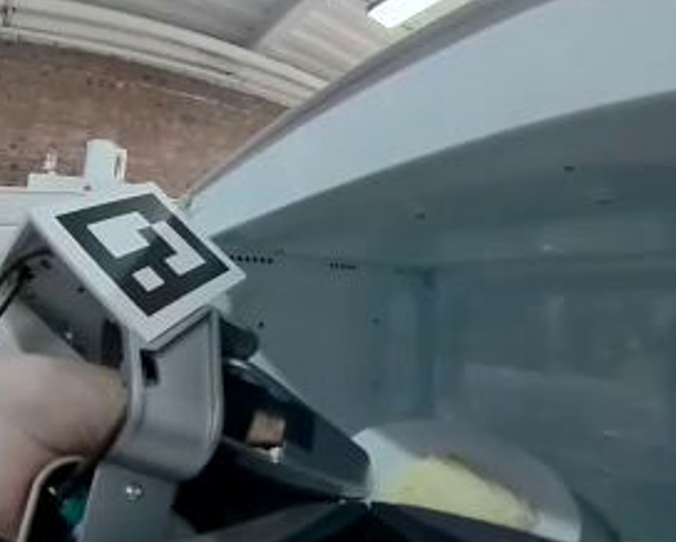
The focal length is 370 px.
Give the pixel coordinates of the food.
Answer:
[448, 493]

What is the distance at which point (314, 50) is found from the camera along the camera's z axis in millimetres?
2534

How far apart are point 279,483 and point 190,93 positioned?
2.658 m

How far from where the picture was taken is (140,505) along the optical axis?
0.089 metres

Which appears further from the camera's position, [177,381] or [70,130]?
[70,130]

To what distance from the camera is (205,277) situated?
5.30 inches

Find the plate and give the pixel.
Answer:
[528, 481]

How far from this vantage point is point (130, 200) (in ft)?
0.443

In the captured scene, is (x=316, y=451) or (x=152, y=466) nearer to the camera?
(x=152, y=466)

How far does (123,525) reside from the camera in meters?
0.085

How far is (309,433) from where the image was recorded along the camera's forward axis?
0.479 ft

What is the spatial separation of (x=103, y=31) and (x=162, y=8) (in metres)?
0.481

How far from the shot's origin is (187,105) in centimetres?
228.6

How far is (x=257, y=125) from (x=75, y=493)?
9.105 ft

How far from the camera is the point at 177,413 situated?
0.097 metres

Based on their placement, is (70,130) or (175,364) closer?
(175,364)

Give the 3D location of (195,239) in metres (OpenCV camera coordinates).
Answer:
(-0.056, -0.013, 0.145)

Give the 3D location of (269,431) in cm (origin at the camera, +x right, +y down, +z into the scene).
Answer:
(-2.7, 6.1, 13.4)

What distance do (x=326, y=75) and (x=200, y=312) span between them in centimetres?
314.2
